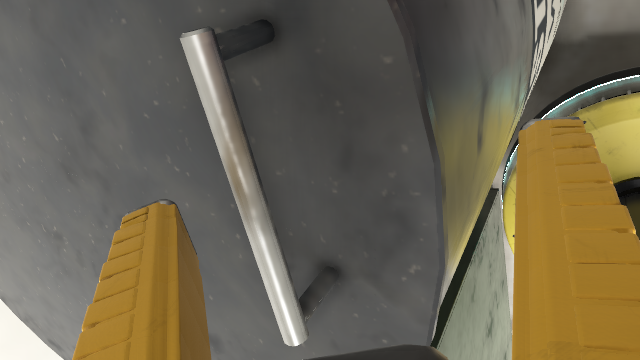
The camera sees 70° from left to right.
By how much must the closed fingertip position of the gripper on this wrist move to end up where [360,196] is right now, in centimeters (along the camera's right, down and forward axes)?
(0.8, 0.2, 3.2)

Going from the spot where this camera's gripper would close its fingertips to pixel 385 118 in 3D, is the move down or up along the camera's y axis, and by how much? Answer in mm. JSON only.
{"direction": "up", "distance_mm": 29}

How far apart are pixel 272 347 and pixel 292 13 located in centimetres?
20.5

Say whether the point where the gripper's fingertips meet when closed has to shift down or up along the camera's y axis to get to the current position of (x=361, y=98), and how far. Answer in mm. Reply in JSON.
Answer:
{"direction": "up", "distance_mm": 37}

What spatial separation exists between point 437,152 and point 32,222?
1.142 ft

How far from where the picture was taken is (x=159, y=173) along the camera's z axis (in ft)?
0.866

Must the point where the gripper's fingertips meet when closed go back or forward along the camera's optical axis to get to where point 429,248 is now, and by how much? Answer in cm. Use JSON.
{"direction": "forward", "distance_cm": 2.7}

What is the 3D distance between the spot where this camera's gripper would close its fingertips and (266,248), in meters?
0.040

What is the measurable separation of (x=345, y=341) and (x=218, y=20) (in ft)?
0.577

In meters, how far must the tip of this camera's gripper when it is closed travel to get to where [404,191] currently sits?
0.032

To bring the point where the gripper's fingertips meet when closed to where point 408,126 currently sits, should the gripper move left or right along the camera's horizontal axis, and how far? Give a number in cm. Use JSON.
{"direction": "right", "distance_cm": 2.4}

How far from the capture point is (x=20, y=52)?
275 mm

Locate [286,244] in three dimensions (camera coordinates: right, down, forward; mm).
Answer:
(-17, 34, 239)

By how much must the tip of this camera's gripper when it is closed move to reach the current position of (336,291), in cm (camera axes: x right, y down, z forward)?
(-0.1, 5.2, 6.8)

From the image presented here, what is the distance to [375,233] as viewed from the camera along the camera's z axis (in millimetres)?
207

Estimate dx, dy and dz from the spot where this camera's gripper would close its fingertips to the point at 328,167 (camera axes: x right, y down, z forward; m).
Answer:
(-0.006, -0.011, 0.034)

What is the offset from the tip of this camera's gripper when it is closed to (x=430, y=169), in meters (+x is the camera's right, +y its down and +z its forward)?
(0.033, -0.010, 0.010)

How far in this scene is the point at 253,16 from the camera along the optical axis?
0.610ft

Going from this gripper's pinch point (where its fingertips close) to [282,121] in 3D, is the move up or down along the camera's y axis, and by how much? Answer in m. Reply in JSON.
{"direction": "up", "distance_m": 0.031}

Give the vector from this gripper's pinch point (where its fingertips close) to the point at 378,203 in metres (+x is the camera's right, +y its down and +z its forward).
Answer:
(0.016, 0.005, 0.029)
